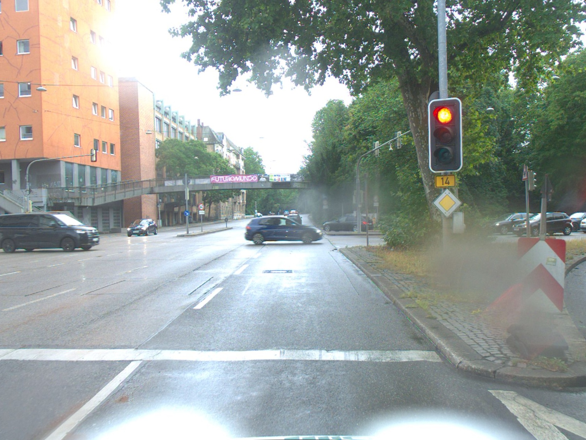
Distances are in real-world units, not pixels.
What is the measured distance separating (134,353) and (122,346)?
47cm

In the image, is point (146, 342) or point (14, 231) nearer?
point (146, 342)

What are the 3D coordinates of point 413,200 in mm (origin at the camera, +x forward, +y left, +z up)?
(24271, -4946, 772)

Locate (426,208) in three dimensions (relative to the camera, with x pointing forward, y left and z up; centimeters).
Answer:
(2452, -554, 47)

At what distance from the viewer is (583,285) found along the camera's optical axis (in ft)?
42.9

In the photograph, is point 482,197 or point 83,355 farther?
point 482,197

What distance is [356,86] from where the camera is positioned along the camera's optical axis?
75.3ft

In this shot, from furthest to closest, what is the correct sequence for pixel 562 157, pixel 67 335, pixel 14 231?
pixel 562 157 > pixel 14 231 > pixel 67 335

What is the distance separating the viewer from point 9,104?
57.6m

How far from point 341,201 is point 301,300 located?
168 feet

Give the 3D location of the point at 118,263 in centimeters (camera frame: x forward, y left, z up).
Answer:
(2007, 591, -139)

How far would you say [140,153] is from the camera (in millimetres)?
79501

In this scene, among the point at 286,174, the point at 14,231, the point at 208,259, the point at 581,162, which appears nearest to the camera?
the point at 208,259

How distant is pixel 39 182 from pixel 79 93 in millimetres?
10458

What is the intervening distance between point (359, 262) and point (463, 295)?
25.6 feet

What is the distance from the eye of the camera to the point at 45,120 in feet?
189

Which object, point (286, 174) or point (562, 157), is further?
point (286, 174)

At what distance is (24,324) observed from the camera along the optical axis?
8.56 m

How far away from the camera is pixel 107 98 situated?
71.2 metres

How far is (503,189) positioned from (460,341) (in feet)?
200

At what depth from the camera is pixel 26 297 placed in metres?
11.5

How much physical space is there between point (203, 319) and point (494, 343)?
13.6 ft

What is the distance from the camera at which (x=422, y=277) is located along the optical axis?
42.3 feet
